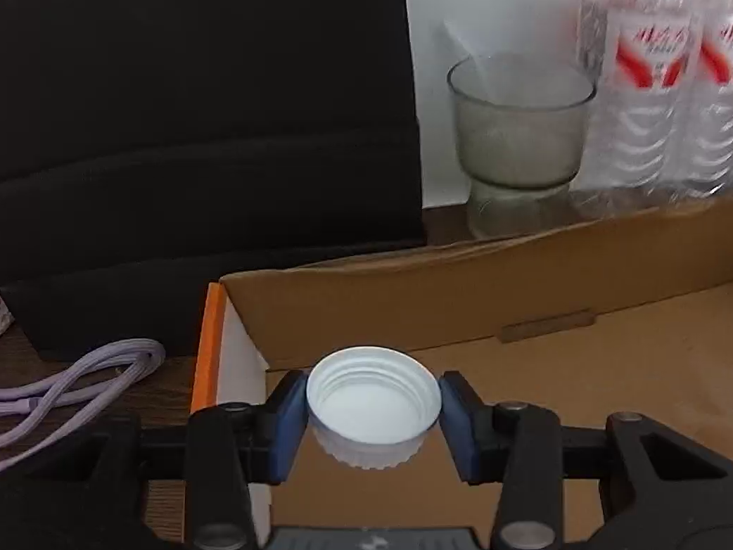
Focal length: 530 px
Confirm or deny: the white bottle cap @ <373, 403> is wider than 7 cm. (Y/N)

N

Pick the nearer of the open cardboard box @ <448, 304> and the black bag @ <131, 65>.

The black bag

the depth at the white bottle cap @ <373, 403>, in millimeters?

~130 mm

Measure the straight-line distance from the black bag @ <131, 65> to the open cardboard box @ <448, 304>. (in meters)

~0.182 m

